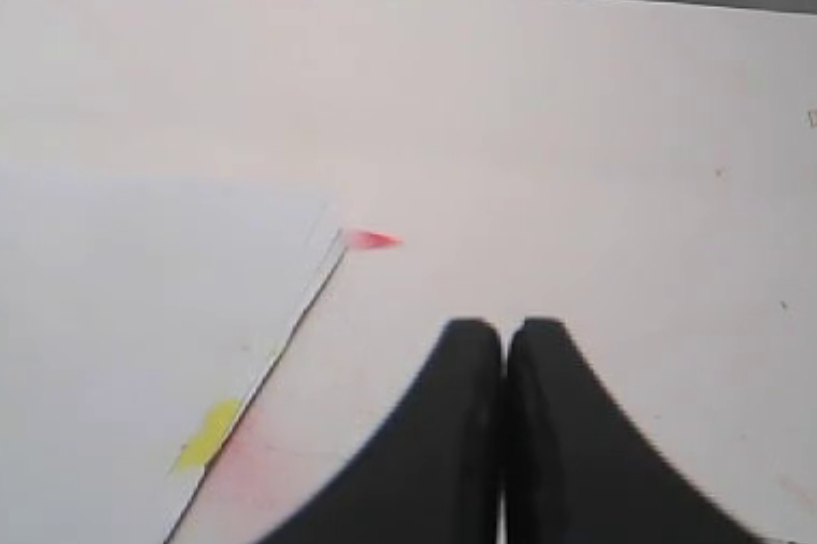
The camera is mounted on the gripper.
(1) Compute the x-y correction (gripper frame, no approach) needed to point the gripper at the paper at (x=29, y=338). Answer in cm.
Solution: 17.1 centimeters to the left, 13.0 centimeters down
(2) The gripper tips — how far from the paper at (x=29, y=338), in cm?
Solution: approx. 33.1 centimeters
